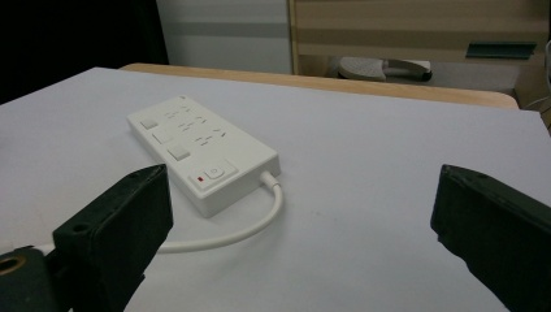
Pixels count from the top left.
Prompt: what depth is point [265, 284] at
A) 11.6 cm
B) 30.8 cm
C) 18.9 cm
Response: C

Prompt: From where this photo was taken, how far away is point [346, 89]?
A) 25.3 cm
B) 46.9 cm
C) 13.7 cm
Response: B

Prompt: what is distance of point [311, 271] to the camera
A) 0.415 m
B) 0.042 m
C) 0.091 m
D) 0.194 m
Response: D

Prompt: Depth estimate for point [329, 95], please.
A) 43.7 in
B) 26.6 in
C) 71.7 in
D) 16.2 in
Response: D

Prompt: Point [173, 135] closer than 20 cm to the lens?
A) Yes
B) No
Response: B

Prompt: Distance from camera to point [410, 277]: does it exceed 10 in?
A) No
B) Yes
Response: A

